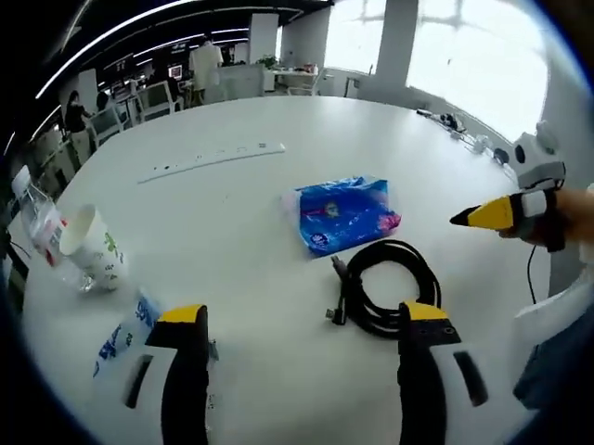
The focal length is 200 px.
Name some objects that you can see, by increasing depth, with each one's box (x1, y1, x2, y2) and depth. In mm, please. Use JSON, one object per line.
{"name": "black coiled cable", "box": [327, 240, 441, 339], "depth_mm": 153}
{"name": "blue white plastic wrapper", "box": [282, 176, 401, 256], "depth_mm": 228}
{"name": "white power strip", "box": [137, 143, 286, 184], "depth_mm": 339}
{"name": "office chair", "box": [287, 69, 327, 95], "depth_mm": 2219}
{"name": "green potted plant", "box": [256, 56, 278, 70], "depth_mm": 2590}

